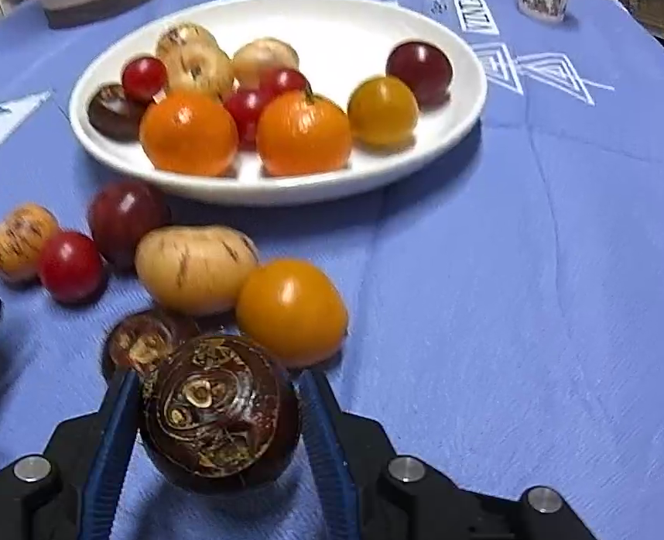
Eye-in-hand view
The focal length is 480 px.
<question>What is the distance between the white plate at (465, 116) and point (444, 267), measured point to point in cm?</question>
<answer>It comes to 8.4 centimeters.</answer>
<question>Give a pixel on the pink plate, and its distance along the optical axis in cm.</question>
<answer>I don't see any pink plate in this image.</answer>
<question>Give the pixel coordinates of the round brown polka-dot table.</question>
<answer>There isn't a round brown polka-dot table in this view.</answer>
<question>Compute the depth of point (7, 190) in camera coordinates. I need it in cm.</question>
<answer>It's about 25.0 centimeters away.</answer>
<question>I'd like the distance from the camera to point (525, 359). I need it in cm.</question>
<answer>That's 17.6 centimeters.</answer>
